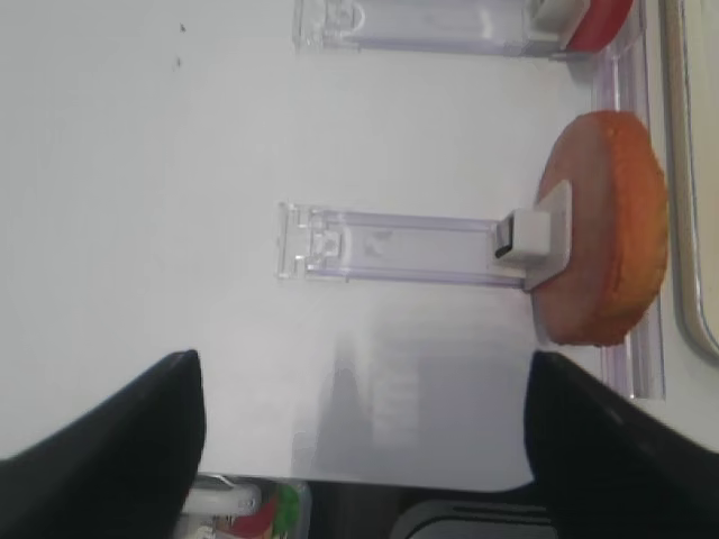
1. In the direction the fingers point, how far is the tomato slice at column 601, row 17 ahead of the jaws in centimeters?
18.4
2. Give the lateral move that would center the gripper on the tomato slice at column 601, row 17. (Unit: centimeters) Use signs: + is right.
11.6
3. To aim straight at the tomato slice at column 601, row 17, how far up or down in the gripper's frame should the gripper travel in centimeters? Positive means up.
7.4
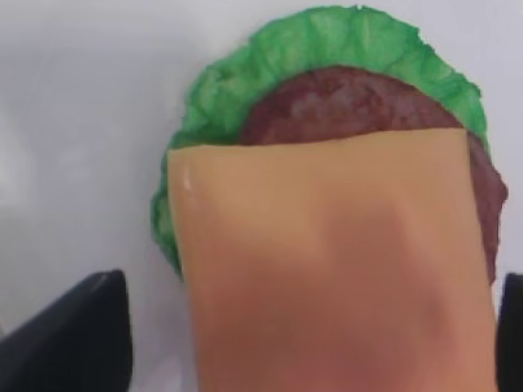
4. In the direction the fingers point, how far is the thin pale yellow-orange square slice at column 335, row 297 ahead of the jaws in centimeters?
1.8
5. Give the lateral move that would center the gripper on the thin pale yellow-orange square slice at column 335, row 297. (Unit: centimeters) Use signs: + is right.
0.5
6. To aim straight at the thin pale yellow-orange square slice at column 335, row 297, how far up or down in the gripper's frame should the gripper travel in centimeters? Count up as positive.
-1.3
